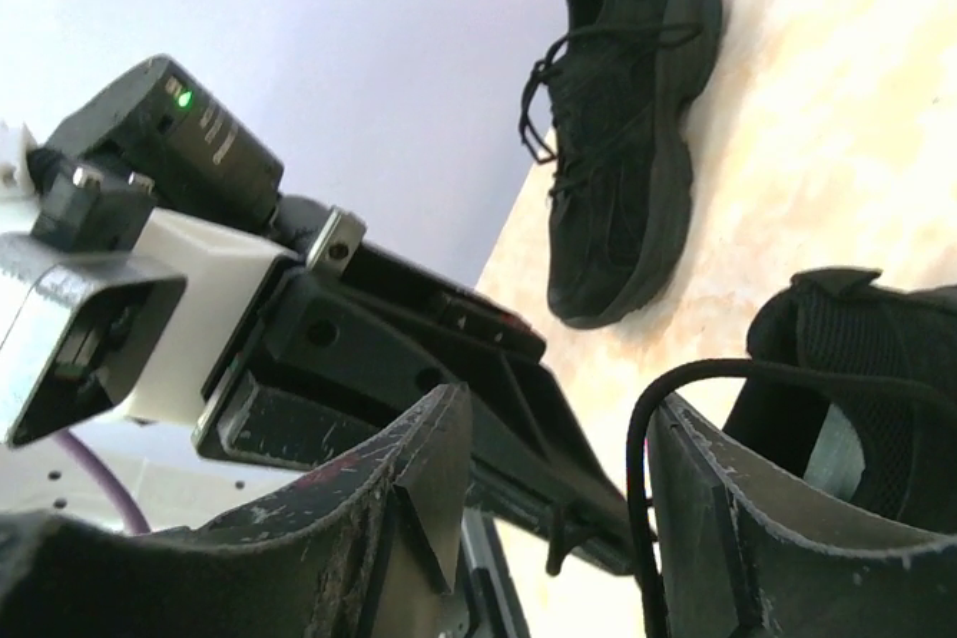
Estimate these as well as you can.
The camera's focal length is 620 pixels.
The approach-axis offset between the TCP and the shoe near (631, 70) is 309 mm.
The side of the gripper that the shoe near (631, 70) is on is the right.
